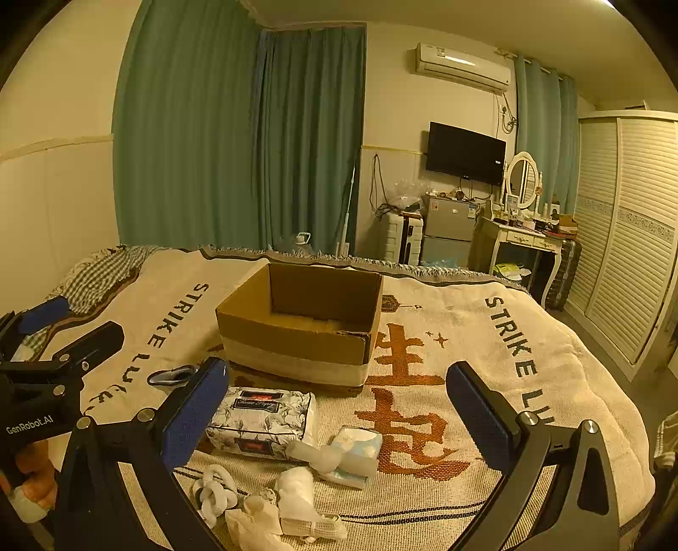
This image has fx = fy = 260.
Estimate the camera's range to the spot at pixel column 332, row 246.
240.4 cm.
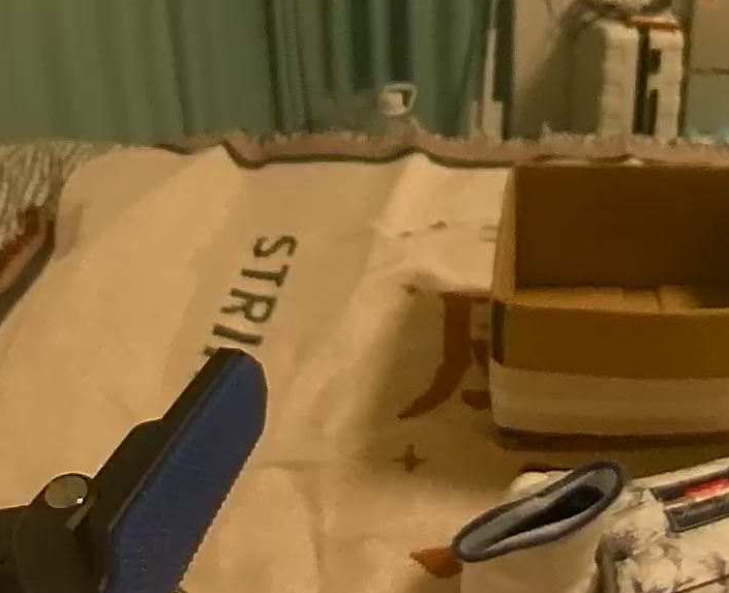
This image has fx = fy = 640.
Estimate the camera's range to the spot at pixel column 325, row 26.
219.6 cm.
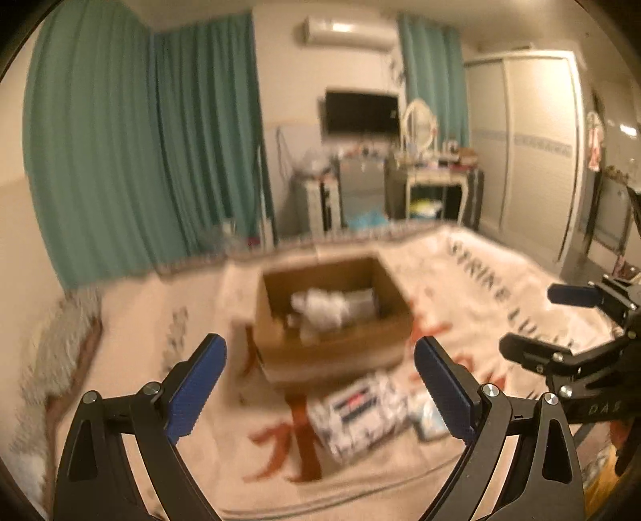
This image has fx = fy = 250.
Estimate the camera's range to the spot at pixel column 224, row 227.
169.3 cm.
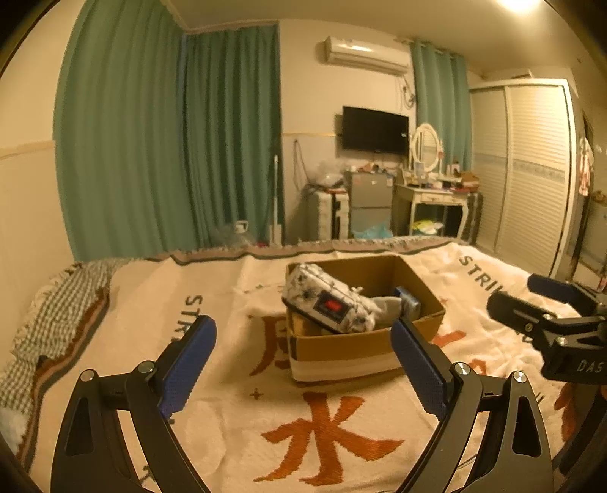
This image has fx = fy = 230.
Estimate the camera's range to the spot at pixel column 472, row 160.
209.3 cm.
